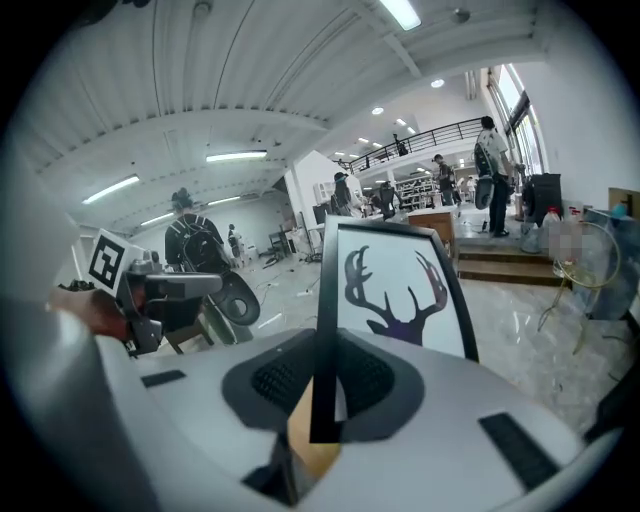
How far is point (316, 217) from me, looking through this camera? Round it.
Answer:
4.3m
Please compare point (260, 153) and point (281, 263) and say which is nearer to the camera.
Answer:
point (260, 153)
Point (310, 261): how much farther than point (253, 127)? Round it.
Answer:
1.7m
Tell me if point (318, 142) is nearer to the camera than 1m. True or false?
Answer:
false
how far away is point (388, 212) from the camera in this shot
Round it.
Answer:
3.4m
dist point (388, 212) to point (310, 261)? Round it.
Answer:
2.2m
